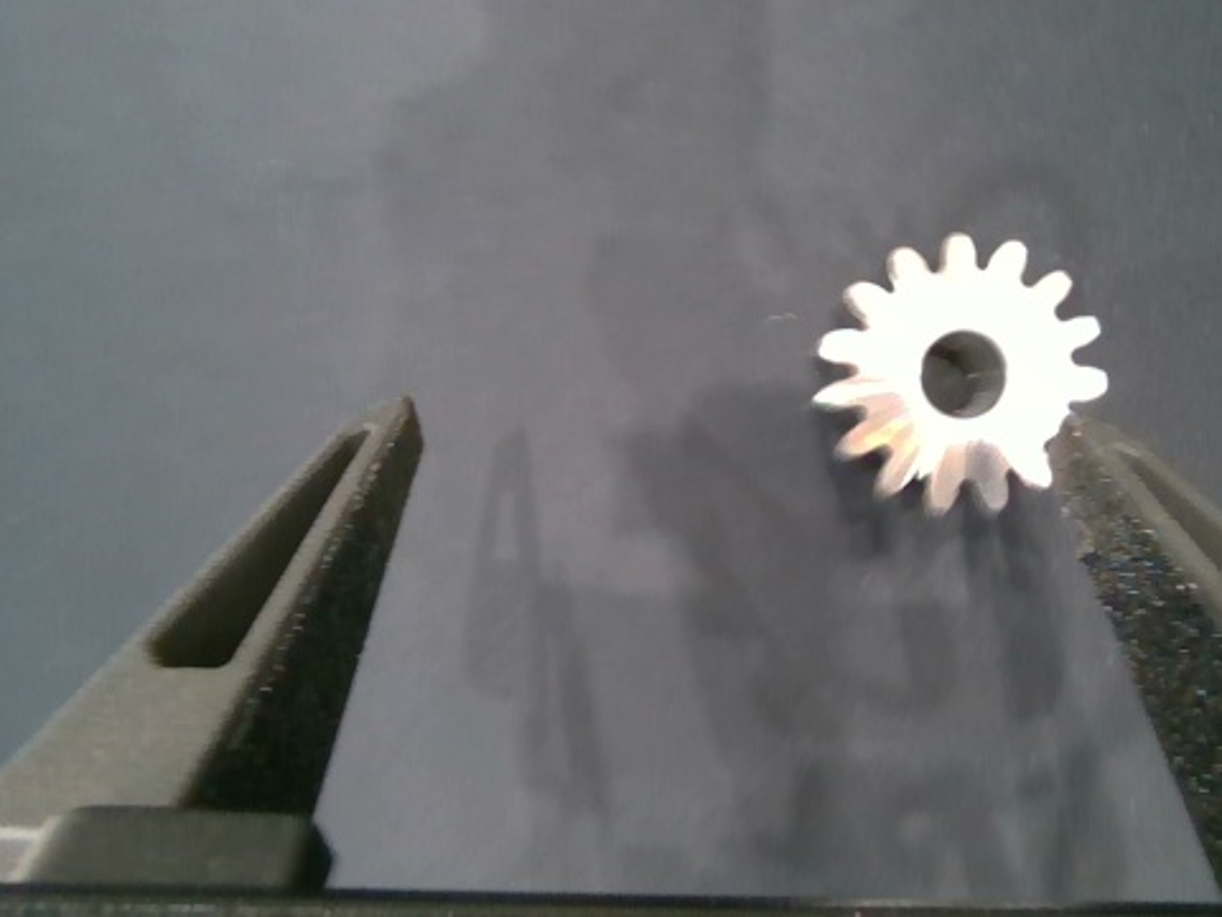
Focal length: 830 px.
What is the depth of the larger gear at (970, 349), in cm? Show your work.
Physical span ≈ 5.8 cm
Edges: (884, 495), (1025, 256)
Span in pixels = √((1025 - 884)² + (495 - 256)²) = 277 px
Distance = focal length · physical span / span in pixels = 830 · 5.8 / 277 = 17.4 cm
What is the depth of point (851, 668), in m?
0.19
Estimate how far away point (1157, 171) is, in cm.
17.5
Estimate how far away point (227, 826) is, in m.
0.06
